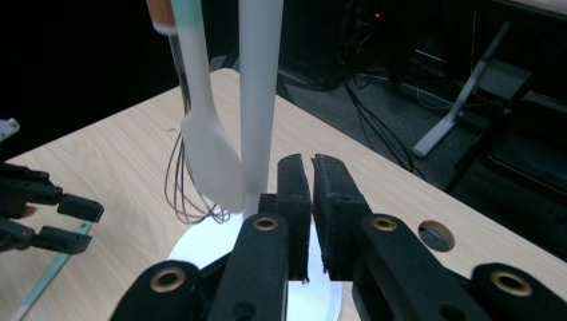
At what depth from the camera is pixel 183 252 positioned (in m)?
0.355

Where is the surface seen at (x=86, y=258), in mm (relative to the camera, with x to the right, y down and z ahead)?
(-241, 121, 353)

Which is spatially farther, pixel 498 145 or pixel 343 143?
pixel 498 145

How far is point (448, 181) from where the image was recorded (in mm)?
1316

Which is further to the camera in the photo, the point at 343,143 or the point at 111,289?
the point at 343,143

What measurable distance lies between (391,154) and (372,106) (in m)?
0.391

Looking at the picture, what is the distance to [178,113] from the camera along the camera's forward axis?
21.98 inches

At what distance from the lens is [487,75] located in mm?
1361

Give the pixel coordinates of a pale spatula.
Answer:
(210,157)

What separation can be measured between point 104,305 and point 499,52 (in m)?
1.756

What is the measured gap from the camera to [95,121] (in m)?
1.299

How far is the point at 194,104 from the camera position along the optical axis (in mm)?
123

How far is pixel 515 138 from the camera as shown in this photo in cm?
89.3

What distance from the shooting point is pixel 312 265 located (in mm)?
351

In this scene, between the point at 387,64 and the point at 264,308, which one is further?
the point at 387,64

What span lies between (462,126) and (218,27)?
1.435 meters

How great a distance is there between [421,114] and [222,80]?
1385mm

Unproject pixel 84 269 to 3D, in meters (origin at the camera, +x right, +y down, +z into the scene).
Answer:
(-0.236, 0.131, 0.344)
